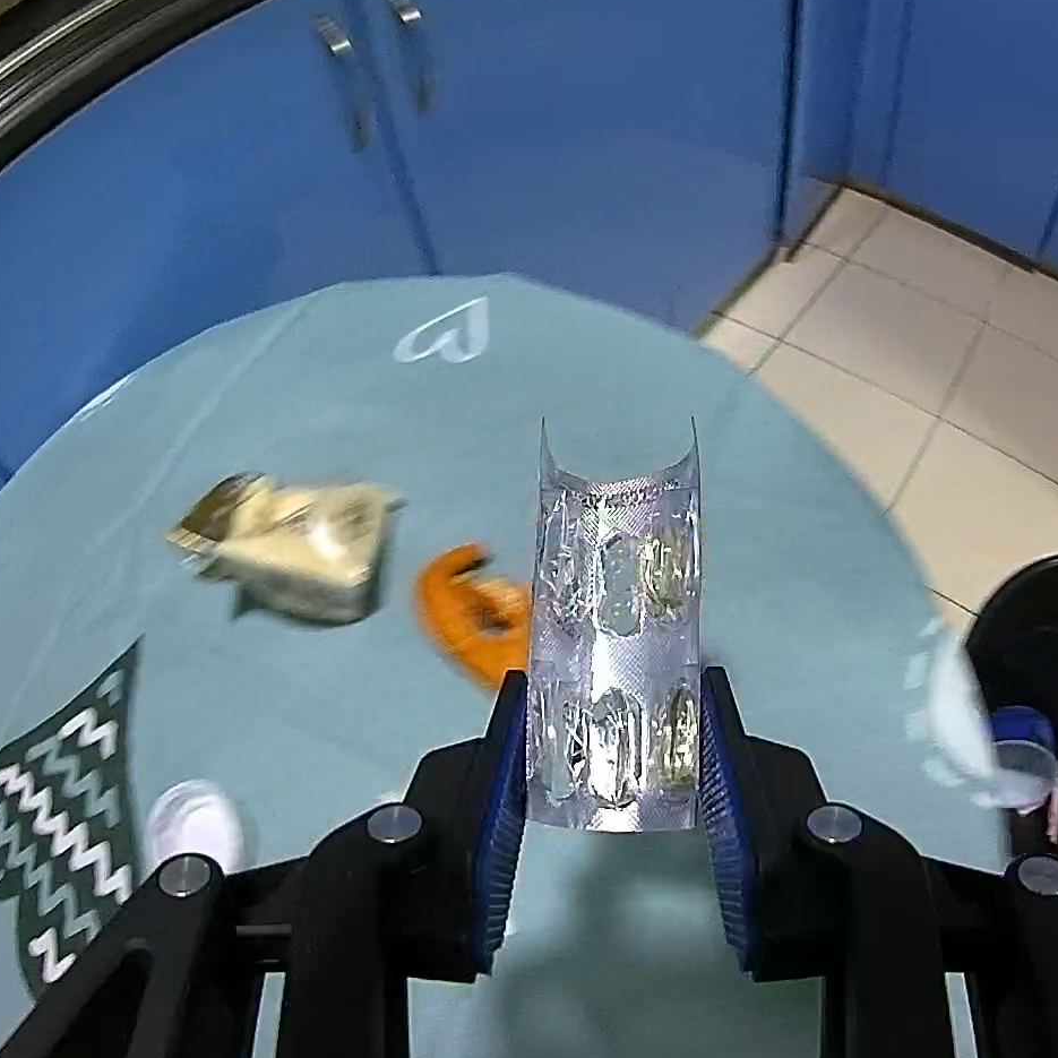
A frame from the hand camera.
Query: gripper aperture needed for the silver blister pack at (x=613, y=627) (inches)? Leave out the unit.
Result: 1.1
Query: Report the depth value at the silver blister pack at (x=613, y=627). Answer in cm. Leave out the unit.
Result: 11.5
